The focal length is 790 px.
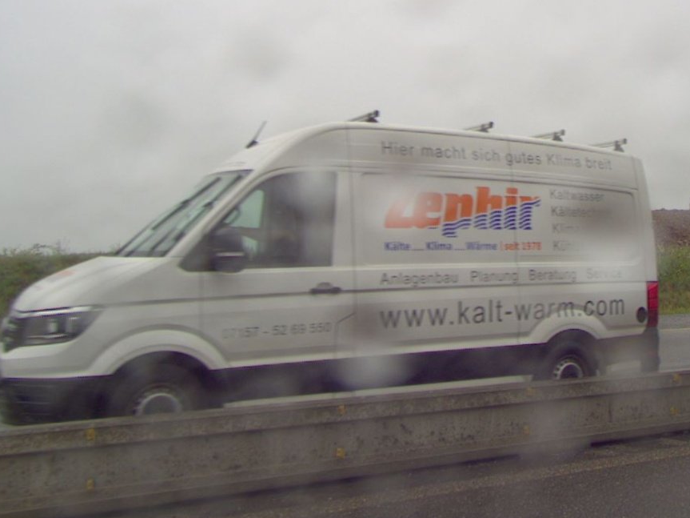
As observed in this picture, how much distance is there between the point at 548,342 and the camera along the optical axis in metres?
6.88

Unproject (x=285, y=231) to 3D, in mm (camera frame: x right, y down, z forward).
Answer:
(-442, -200, 6071)

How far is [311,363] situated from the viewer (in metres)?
6.00

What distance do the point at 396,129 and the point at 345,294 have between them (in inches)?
55.5

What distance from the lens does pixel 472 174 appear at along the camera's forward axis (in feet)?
22.2

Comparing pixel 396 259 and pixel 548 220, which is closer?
pixel 396 259

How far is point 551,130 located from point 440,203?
1.45 m

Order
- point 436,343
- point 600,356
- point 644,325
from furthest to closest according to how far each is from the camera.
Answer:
point 644,325, point 600,356, point 436,343

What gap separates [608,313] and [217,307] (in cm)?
365

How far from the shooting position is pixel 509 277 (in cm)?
682

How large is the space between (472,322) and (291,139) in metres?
2.13

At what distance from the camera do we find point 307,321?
19.9 feet

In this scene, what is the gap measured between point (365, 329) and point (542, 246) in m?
1.92

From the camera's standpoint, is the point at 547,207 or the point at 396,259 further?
the point at 547,207

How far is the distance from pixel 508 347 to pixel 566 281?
0.83 meters

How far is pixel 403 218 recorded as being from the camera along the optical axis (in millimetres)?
6311

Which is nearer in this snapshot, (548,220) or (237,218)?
(237,218)

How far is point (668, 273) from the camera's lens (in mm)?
7629

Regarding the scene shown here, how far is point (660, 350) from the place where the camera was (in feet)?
24.8

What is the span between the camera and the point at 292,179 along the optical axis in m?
6.10

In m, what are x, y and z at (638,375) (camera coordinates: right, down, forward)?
(2.41, 0.92, 6.25)

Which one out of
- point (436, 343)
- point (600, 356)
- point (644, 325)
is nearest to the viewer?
point (436, 343)

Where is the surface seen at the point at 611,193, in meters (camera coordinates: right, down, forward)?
(2.58, -0.61, 7.38)
